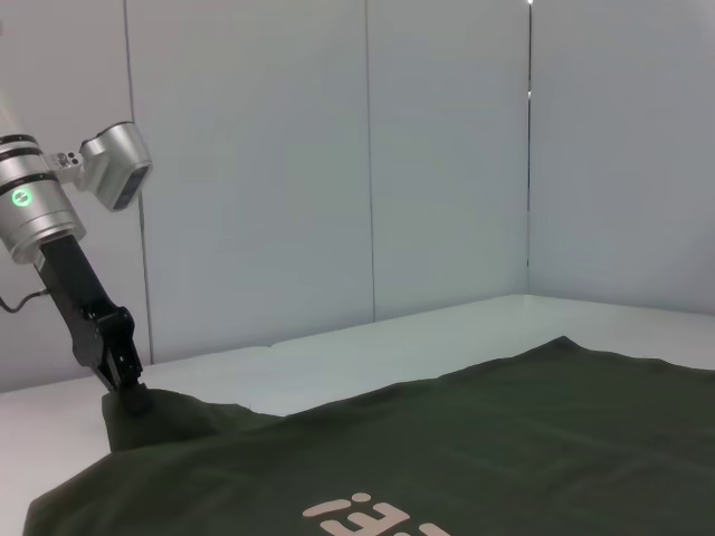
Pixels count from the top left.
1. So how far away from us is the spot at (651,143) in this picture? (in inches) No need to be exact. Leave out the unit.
44
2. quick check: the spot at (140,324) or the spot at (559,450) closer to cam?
spot at (559,450)
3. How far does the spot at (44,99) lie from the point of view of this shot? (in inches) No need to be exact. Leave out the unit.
32
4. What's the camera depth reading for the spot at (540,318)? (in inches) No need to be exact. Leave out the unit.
44
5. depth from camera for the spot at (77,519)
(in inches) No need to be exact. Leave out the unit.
17
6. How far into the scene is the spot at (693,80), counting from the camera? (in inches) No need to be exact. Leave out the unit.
41
